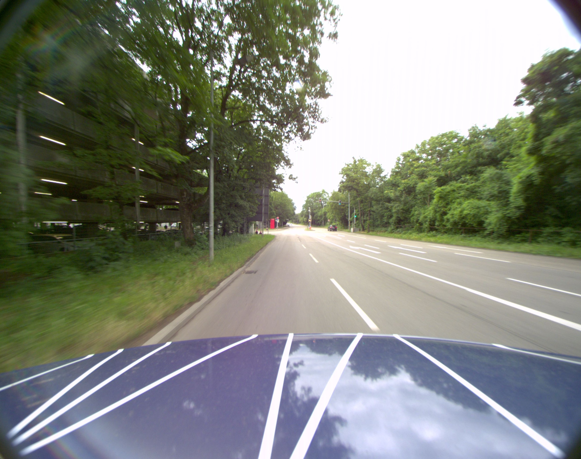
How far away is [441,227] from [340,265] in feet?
60.8

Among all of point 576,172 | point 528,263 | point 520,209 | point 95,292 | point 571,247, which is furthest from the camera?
point 520,209

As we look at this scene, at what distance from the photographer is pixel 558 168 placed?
1126 centimetres

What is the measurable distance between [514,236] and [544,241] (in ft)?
6.69

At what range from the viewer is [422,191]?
24215mm

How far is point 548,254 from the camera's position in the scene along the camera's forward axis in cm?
1027

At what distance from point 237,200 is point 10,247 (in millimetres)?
11675

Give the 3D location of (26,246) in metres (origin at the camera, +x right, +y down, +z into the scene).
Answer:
(-6.04, 0.34, 4.65)

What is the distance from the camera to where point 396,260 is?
9.06m

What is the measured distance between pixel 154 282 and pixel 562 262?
15.6 m

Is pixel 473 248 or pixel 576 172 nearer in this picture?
pixel 576 172

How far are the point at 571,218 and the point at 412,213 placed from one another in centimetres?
1443

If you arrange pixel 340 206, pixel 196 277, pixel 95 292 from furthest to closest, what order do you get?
pixel 340 206 > pixel 196 277 > pixel 95 292

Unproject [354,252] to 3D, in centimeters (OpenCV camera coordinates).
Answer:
(377, 122, 1216)

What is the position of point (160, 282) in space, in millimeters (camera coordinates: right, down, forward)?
(-3539, 1364, 5503)

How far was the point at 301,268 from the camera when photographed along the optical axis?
8.33m

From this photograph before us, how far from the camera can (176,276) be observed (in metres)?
6.33

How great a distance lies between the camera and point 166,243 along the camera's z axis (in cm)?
1924

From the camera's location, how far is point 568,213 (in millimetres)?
11680

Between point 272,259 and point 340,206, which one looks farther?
point 340,206

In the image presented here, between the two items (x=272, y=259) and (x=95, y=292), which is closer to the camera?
(x=95, y=292)

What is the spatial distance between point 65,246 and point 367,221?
4204 cm

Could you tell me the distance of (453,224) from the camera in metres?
18.7
